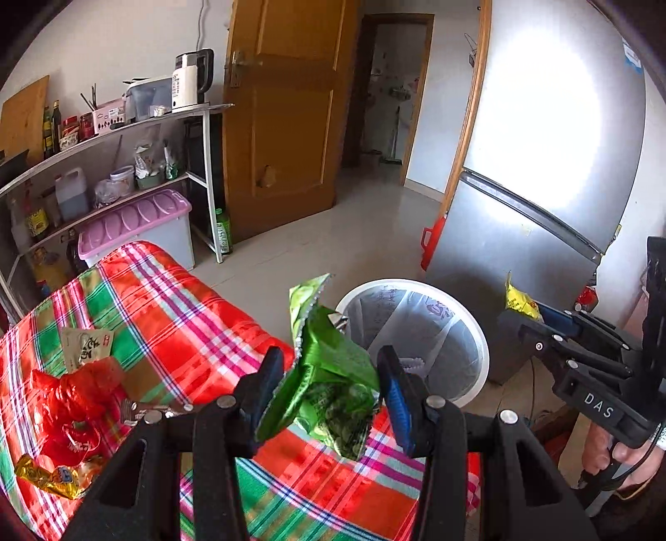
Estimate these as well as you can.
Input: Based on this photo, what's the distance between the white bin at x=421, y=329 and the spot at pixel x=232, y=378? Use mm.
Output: 347
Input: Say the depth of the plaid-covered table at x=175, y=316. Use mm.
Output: 254
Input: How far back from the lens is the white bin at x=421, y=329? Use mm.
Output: 446
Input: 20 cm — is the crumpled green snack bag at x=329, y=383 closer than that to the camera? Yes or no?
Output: Yes
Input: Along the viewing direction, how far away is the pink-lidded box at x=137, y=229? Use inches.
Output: 29
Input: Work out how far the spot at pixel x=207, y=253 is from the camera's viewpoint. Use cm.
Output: 117
